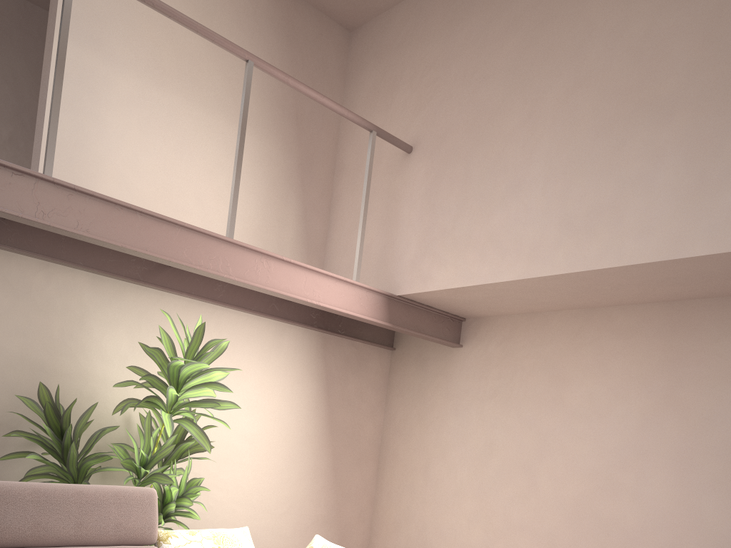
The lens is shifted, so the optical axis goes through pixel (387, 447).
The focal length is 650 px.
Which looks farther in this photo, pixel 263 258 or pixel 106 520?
pixel 263 258

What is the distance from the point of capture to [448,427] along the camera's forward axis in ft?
15.3

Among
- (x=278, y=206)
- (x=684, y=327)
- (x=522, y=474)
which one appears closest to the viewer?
(x=684, y=327)

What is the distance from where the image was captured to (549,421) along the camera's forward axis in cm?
405

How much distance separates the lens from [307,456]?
467cm

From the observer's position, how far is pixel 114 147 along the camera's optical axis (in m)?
3.69

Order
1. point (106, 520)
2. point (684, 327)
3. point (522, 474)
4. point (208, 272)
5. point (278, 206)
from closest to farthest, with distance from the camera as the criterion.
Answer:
point (106, 520) < point (208, 272) < point (684, 327) < point (522, 474) < point (278, 206)

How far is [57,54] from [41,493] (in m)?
1.86

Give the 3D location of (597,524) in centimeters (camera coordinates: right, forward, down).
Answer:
(122, 376, 45)

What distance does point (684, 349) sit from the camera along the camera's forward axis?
348 cm

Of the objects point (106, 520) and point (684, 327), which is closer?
point (106, 520)

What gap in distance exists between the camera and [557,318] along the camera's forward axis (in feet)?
13.4

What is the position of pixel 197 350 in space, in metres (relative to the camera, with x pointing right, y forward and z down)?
(-0.99, 3.39, -0.50)

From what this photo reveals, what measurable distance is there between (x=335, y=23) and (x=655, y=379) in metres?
3.43

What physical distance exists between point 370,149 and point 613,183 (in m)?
1.55

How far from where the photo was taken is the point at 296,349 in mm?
4534

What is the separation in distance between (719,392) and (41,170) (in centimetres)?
375

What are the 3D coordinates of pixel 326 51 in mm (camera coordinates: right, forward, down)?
(-435, 4626, -2826)

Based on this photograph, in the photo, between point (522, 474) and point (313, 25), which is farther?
point (313, 25)

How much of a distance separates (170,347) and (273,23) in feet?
8.50

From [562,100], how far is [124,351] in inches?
108

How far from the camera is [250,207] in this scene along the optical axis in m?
4.31

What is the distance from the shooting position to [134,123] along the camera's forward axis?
3.76m
